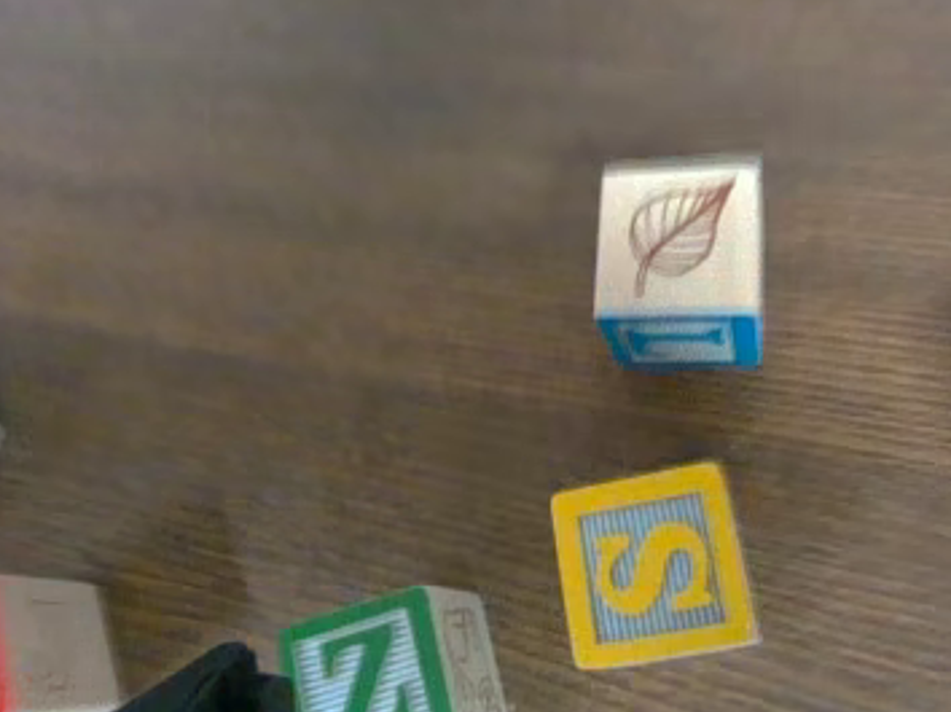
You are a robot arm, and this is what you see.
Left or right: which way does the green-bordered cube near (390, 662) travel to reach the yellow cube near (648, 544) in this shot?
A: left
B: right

B

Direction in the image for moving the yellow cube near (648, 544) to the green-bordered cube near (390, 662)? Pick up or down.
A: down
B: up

A

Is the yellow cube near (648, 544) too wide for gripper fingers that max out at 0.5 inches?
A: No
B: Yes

B

